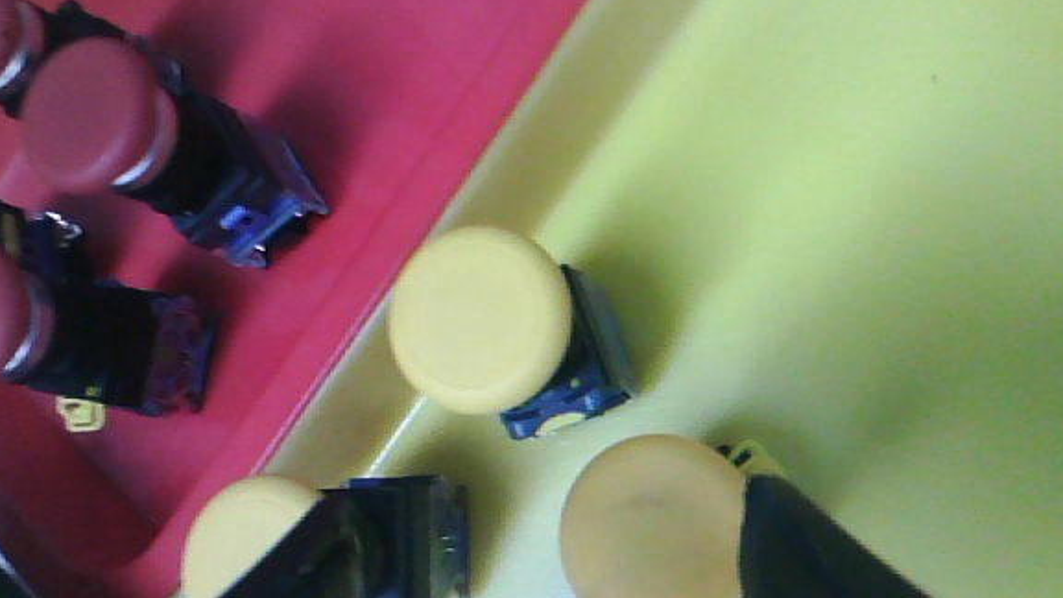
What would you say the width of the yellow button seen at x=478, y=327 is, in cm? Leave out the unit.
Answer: 3.8
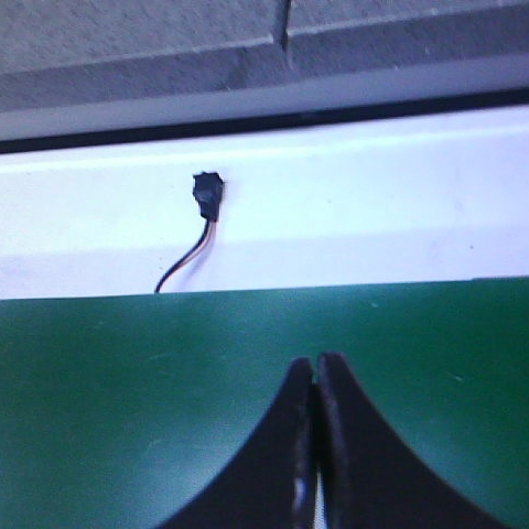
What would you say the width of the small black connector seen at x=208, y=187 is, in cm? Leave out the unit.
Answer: 2.1
